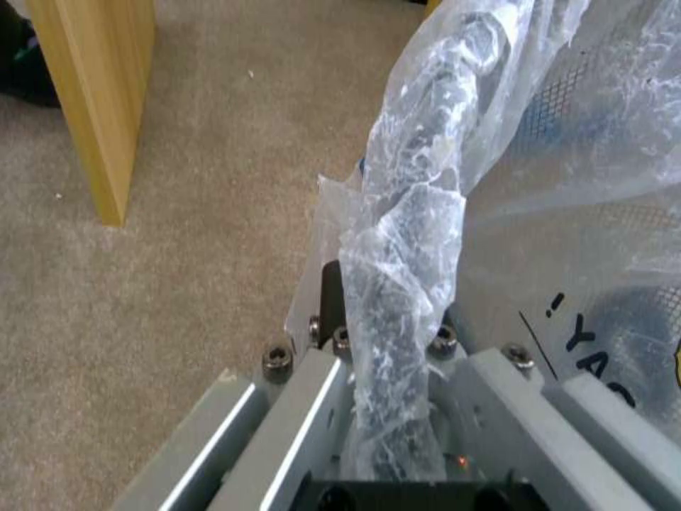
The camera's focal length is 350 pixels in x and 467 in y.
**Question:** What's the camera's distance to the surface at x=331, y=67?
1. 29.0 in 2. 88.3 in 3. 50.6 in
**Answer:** 1.

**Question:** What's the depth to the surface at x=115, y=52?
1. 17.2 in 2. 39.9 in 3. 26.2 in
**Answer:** 1.

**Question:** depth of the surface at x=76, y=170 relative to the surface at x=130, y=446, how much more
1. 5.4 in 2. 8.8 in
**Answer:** 1.

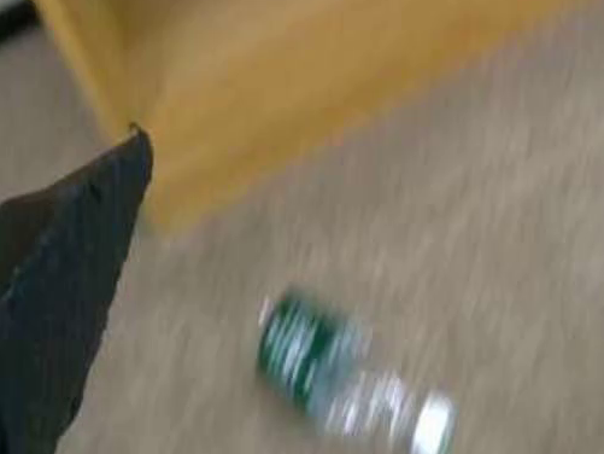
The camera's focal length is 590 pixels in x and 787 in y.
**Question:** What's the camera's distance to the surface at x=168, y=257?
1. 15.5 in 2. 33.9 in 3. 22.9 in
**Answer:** 3.

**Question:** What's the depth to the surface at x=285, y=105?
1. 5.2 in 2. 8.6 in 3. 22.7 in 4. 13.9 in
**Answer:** 3.

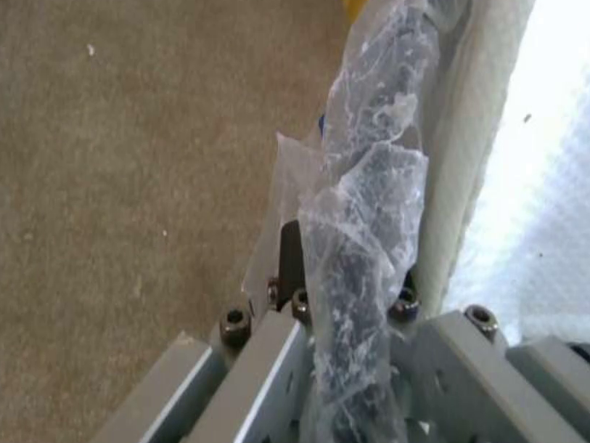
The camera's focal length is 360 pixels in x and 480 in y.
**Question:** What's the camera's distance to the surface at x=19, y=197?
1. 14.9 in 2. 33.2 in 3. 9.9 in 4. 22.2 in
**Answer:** 1.

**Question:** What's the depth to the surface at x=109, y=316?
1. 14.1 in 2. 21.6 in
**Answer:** 1.

